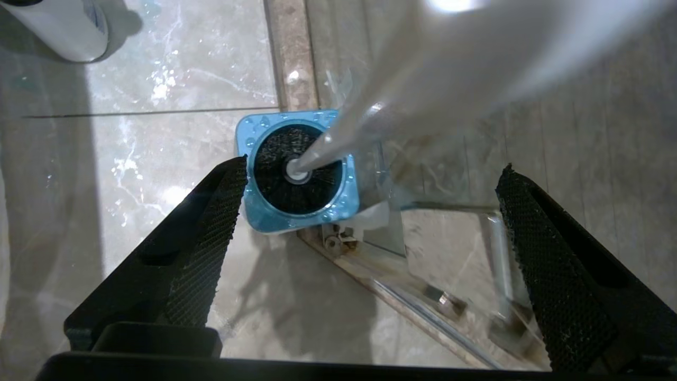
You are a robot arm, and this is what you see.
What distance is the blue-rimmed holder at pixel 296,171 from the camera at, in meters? Approx. 0.300 m.
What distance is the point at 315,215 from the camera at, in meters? Approx. 0.309 m.
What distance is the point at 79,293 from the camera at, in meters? Approx. 0.390 m.
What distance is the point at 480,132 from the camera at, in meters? Approx. 0.550 m.
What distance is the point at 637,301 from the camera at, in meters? Approx. 0.073 m.
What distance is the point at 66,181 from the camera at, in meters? Approx. 0.385 m.
